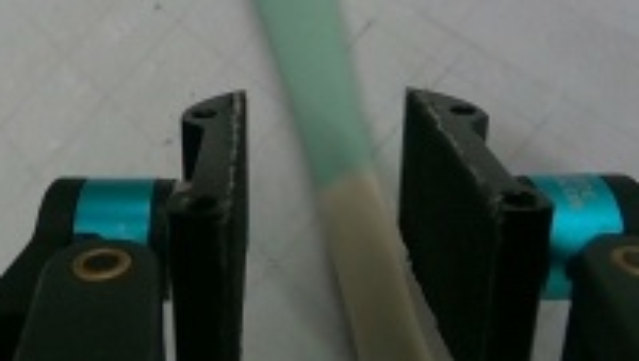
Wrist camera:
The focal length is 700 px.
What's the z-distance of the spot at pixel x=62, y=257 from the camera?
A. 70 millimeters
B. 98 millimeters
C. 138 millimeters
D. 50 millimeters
A
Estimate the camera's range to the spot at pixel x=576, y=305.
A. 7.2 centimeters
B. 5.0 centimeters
A
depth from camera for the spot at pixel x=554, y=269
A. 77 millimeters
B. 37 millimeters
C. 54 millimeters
A
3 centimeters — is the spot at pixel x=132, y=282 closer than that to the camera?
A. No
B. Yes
A
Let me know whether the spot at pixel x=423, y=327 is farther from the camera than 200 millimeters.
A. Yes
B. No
B
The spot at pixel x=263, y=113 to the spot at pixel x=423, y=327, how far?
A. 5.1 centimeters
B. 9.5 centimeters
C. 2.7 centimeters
A
